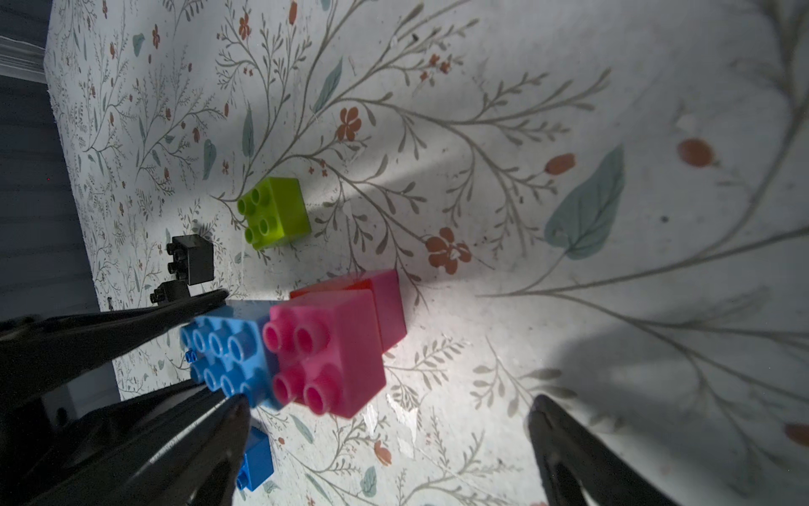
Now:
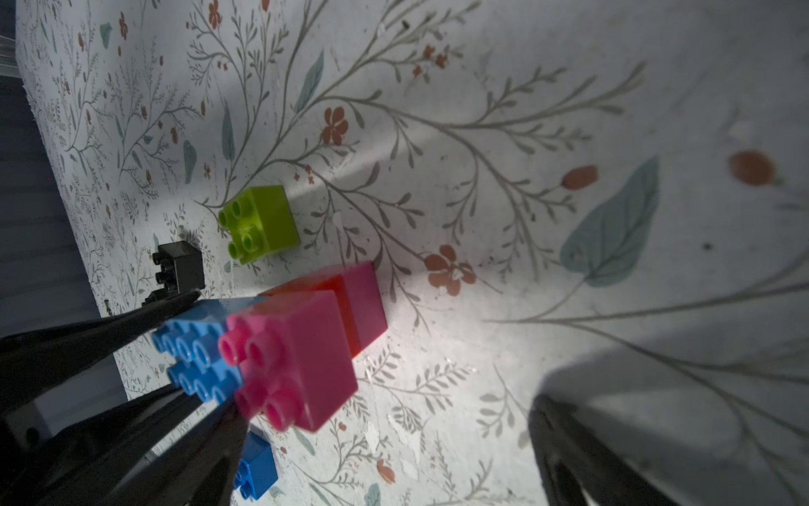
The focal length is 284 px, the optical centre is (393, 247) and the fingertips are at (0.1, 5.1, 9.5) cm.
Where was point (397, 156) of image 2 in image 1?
[404, 150]
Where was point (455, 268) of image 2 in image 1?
[453, 249]
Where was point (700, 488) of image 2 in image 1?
[667, 438]
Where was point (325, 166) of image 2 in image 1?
[338, 160]
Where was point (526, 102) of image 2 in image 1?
[516, 101]
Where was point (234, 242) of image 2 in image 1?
[251, 228]
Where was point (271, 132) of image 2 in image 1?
[290, 130]
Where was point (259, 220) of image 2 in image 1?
[275, 208]
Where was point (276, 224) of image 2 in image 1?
[290, 213]
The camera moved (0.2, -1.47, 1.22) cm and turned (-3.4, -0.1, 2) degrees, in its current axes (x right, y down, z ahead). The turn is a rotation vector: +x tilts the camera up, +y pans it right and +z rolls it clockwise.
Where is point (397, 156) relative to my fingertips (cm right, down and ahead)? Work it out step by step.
In image 1: (404, 150)
Lens distortion: small
With the camera's turn undone = (404, 150) rotated by (3.4, 0.1, -2) degrees = (401, 130)
Parallax in y = 130 − 156 = -26 px
Pixels from centre = 130 − 247 = -117 px
Depth = (focal length × move down − pixels from centre × move ahead) ÷ parallax = (284 × (-1.47) − (-117) × 1.22) ÷ (-26) = (-417.48 − (-142.74)) ÷ (-26) = -274.74 ÷ (-26) = 10.6 cm
Right of the camera ≈ 0.2 cm
Down from the camera ≈ -3.1 cm
Offset = (right, down, depth) − fingertips = (0.2, -3.1, 10.6) − (0.1, 5.1, 9.5) = (0.1, -8.2, 1.1) cm
Would the fingertips close on that exact spot? no
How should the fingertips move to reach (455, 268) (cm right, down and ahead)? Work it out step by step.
In image 1: (453, 249)
Lens distortion: small
With the camera's turn undone = (453, 249) rotated by (3.4, 0.1, -2) degrees = (453, 230)
Parallax in y = 230 − 268 = -38 px
Pixels from centre = 230 − 247 = -17 px
Depth = (focal length × move down − pixels from centre × move ahead) ÷ parallax = (284 × (-1.47) − (-17) × 1.22) ÷ (-38) = (-417.48 − (-20.74)) ÷ (-38) = -396.74 ÷ (-38) = 10.4 cm
Right of the camera = (x − centre x) × depth ÷ focal length = (455 − 393) × 10.4 ÷ 284 = 2.3 cm
Down from the camera = (y − centre y) × depth ÷ focal length = (268 − 247) × 10.4 ÷ 284 = 0.8 cm
Offset = (right, down, depth) − fingertips = (2.3, 0.8, 10.4) − (0.1, 5.1, 9.5) = (2.2, -4.3, 0.9) cm
Would the fingertips close on that exact spot? no
